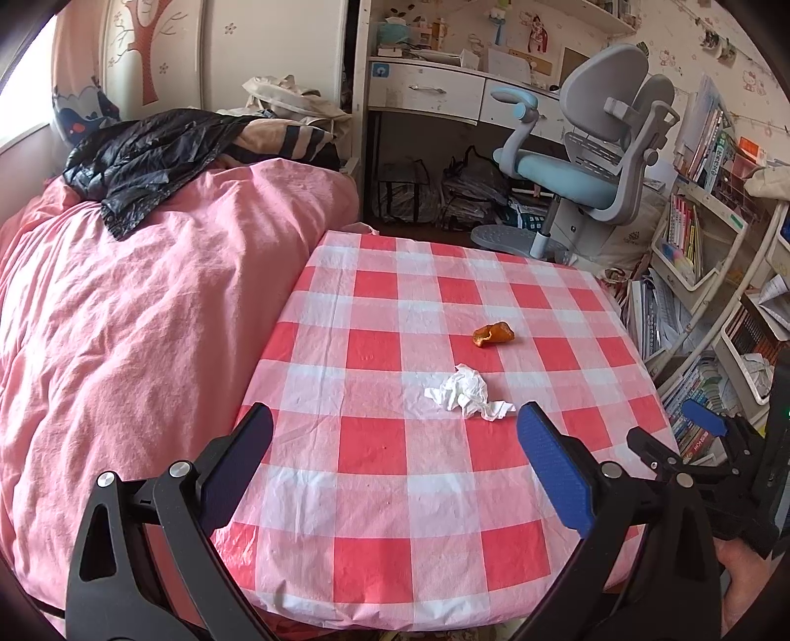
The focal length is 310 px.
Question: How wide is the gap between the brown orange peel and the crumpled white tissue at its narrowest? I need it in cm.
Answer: 4.8

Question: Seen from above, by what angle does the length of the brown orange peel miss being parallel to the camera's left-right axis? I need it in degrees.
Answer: 10

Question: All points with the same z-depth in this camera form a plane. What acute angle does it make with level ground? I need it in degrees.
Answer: 46

